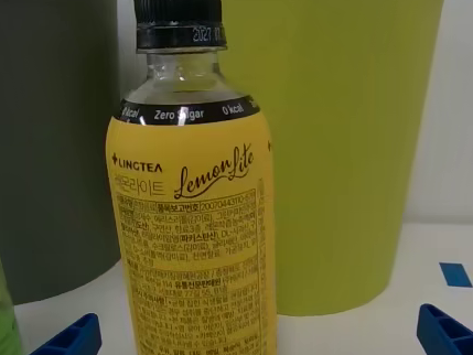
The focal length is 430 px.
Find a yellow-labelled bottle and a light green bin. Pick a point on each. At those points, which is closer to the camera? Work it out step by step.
Yellow-labelled bottle: at (195, 239), depth ≈ 14.9 cm
Light green bin: at (329, 130), depth ≈ 25.5 cm
Compare the depths: 14.9 < 25.5
Answer: yellow-labelled bottle
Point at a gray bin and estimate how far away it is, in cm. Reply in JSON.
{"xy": [53, 141], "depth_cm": 30.1}
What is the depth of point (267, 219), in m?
0.17
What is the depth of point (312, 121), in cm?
25.1
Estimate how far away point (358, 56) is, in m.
0.24
